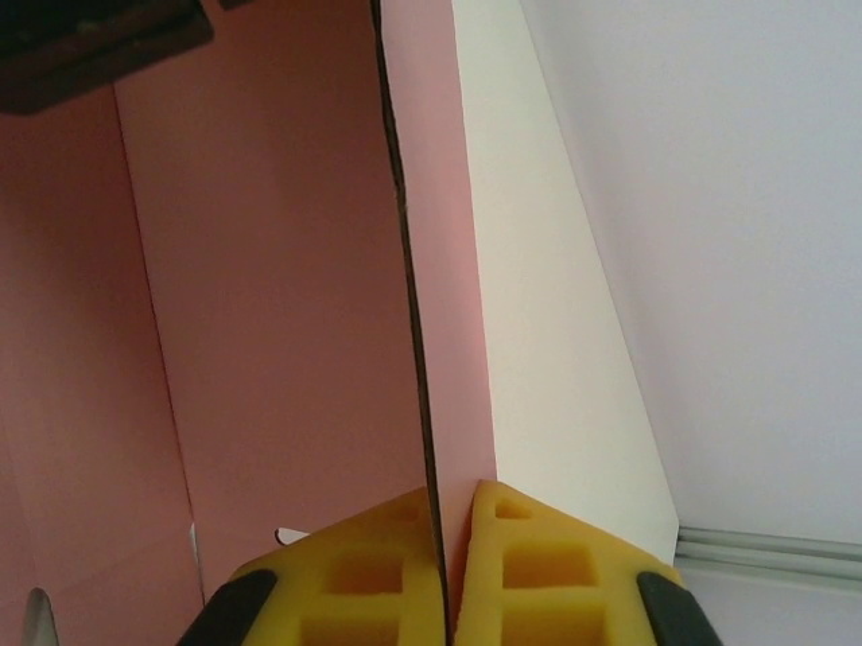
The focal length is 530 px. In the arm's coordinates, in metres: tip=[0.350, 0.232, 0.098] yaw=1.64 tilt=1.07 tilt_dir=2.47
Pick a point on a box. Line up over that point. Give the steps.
Box: at (270, 269)
Spot straight below the gripper: (178, 496)
Gap right in the picture ~ 0.000 m
Gap up in the picture ~ 0.063 m
Picture right, in the arm's axes = (cos(yaw), sin(yaw)) = (cos(1.64), sin(1.64)) = (-0.069, 0.998)
Picture up, in the arm's axes = (-sin(yaw), cos(yaw)) = (-0.998, -0.069)
Move = gap right * picture right + gap up * picture up = 0.000 * (-0.069, 0.998) + 0.063 * (-0.998, -0.069) = (-0.063, -0.004) m
Goal = tip + move = (0.350, 0.232) + (-0.063, -0.004) = (0.287, 0.228) m
Length of the move = sqrt((-0.063)**2 + (-0.004)**2) = 0.063 m
Already lined up (within 0.02 m)? 0.063 >= 0.02, so no
